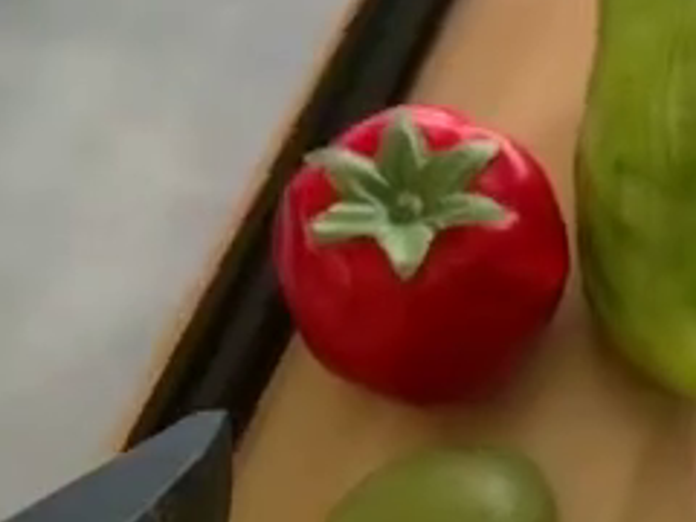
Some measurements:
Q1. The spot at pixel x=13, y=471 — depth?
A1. Approximately 123 centimetres.

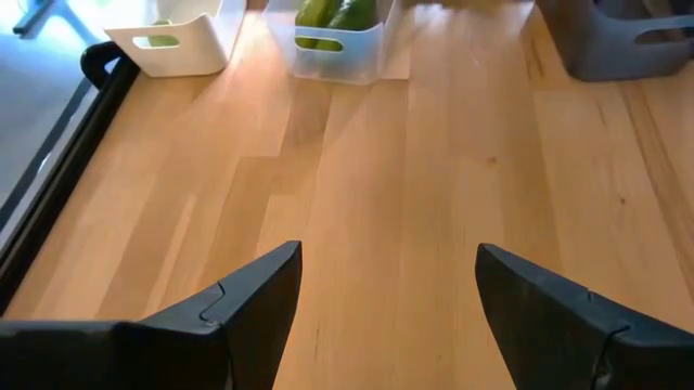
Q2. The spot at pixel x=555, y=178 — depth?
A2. Approximately 35 centimetres.

